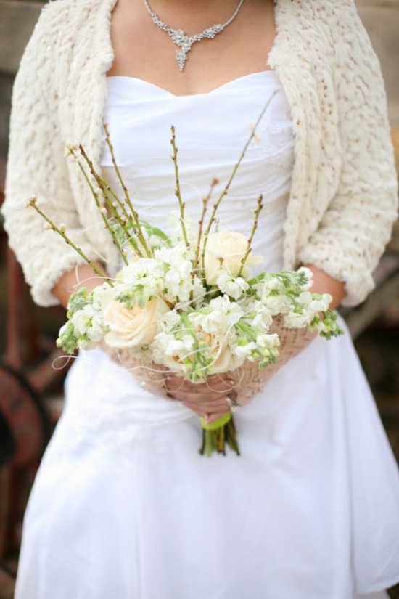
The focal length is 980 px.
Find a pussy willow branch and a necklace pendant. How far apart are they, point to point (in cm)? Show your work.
Pussy willow branch: pixel (230, 181), depth ~ 107.6 cm
Necklace pendant: pixel (182, 46), depth ~ 133.1 cm
Offset across the image ~ 22.2 cm
Depth offset = 133.1 - 107.6 = 25.5 cm
Straight-line distance = sqrt(offset across the image**2 + depth offset**2) = sqrt(22.2**2 + 25.5**2) = 33.8 cm
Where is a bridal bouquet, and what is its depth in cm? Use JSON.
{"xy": [185, 293], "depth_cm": 109.6}
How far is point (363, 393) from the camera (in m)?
1.49
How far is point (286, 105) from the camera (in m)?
1.32
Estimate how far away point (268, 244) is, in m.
1.39
